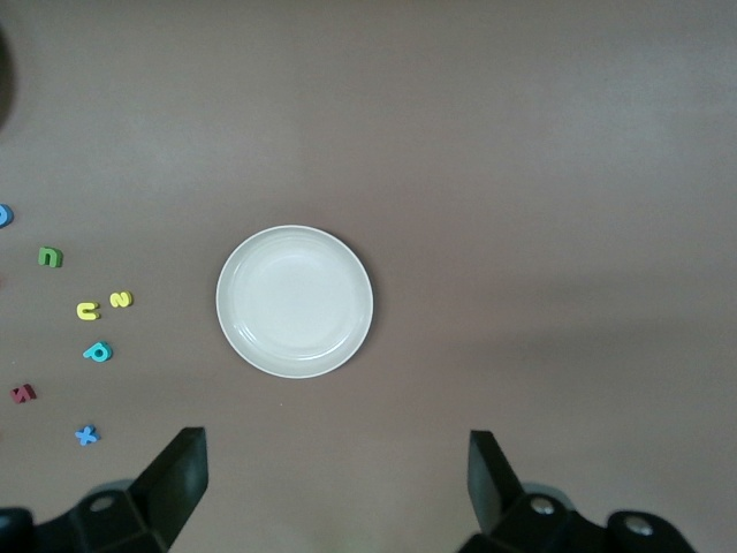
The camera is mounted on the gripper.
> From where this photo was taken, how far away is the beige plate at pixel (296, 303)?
That's 0.582 meters.
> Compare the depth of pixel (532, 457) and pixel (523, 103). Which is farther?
Pixel (532, 457) is the farther one.
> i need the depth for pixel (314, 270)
I'd say 0.573 meters.
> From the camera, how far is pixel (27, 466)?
That's 0.638 meters.
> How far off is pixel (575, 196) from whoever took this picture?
0.559 meters, roughly.
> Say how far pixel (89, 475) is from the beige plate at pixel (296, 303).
About 0.406 meters, straight-line.
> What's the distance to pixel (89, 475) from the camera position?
That's 0.640 meters.
